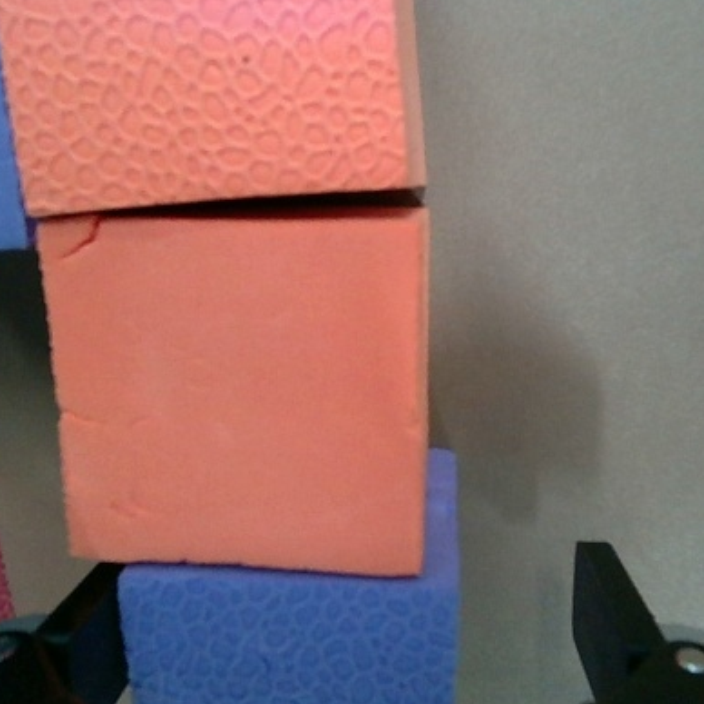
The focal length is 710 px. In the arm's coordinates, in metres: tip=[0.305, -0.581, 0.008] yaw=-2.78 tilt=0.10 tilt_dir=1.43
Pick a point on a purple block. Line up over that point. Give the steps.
Purple block: pixel (240, 652)
Spot straight below the gripper: (369, 576)
Offset right in the image: about -0.018 m
Offset up in the image: about 0.009 m, after correcting for the viewing angle (in raw pixels, the point is below the landing spot)
Image right, in the arm's axes = (cos(yaw), sin(yaw)) = (cos(-2.78), sin(-2.78)) = (-0.935, -0.354)
Image up, in the arm's axes = (-sin(yaw), cos(yaw)) = (0.354, -0.935)
Move = offset right * image right + offset up * image up = -0.018 * (-0.935, -0.354) + 0.009 * (0.354, -0.935) = (0.020, -0.002) m
Target = tip + move = (0.305, -0.581) + (0.020, -0.002) = (0.325, -0.583) m
Distance to move = sqrt(0.020^2 + (-0.002)^2) = 0.02010 m
Lined up to begin with (within 0.02 m)? 0.02010 >= 0.02, so no
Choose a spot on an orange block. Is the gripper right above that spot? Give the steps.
Orange block: pixel (240, 349)
Spot straight below the gripper: (369, 576)
Offset right in the image: about -0.014 m
Offset up in the image: about 0.064 m
Image right, in the arm's axes = (cos(yaw), sin(yaw)) = (cos(-2.78), sin(-2.78)) = (-0.935, -0.354)
Image up, in the arm's axes = (-sin(yaw), cos(yaw)) = (0.354, -0.935)
Move = offset right * image right + offset up * image up = -0.014 * (-0.935, -0.354) + 0.064 * (0.354, -0.935) = (0.036, -0.055) m
Target = tip + move = (0.305, -0.581) + (0.036, -0.055) = (0.341, -0.636) m
Distance to move = sqrt(0.036^2 + (-0.055)^2) = 0.066 m
Lined up (within 0.02 m)? 0.066 >= 0.02, so no
